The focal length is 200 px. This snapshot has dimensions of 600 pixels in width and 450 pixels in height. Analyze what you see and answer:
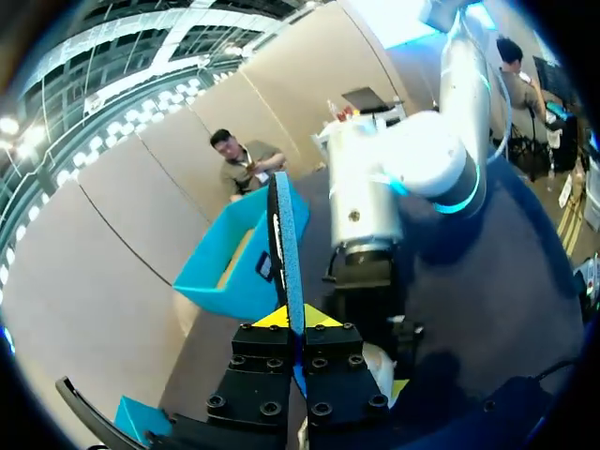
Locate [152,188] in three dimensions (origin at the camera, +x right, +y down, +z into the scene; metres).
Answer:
(-1.309, -0.366, 1.401)

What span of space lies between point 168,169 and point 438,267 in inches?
82.53

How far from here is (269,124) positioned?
2.240 metres

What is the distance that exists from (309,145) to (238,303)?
7.865ft

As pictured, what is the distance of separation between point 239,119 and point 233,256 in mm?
2026

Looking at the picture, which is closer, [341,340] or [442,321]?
[341,340]

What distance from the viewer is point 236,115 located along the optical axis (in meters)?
2.022

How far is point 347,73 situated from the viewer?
1471mm

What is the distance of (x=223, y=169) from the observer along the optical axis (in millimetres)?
1600

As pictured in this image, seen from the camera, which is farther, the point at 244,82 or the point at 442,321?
the point at 244,82

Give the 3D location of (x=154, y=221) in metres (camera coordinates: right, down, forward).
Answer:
(-1.235, -0.069, 1.375)

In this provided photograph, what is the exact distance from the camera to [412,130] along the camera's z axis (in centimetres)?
17.5

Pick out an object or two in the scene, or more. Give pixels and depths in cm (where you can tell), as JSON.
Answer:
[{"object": "thin blue insole", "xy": [283, 244]}, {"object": "shoe", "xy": [380, 360], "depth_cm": 16.1}]

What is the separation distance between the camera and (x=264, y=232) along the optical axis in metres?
0.444

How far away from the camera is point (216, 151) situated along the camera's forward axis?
6.689 feet

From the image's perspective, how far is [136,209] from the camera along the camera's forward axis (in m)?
1.230

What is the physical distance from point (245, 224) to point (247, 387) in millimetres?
740

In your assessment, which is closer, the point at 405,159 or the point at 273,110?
the point at 405,159
